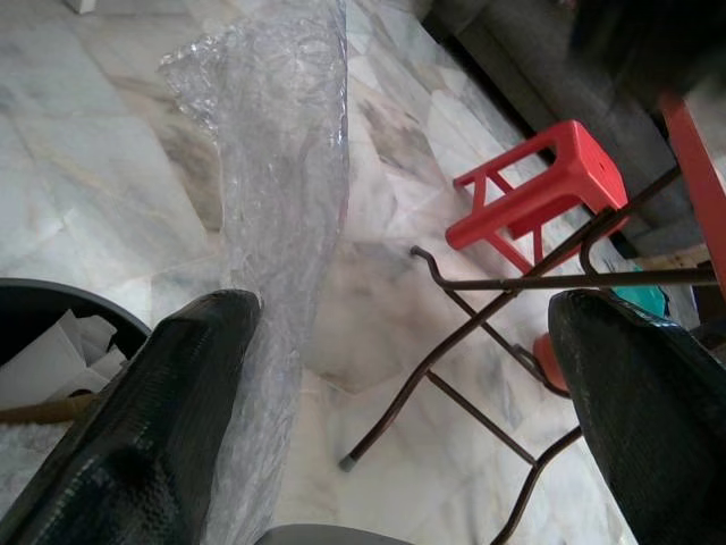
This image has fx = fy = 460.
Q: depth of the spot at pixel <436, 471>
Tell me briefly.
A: Maybe 102.7 centimetres.
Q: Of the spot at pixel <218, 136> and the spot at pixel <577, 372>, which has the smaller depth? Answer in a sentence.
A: That's the spot at pixel <577, 372>.
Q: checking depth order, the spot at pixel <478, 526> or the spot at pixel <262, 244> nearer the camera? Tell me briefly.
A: The spot at pixel <262, 244>, I think.
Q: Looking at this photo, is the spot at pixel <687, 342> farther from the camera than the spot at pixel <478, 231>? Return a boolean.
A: False
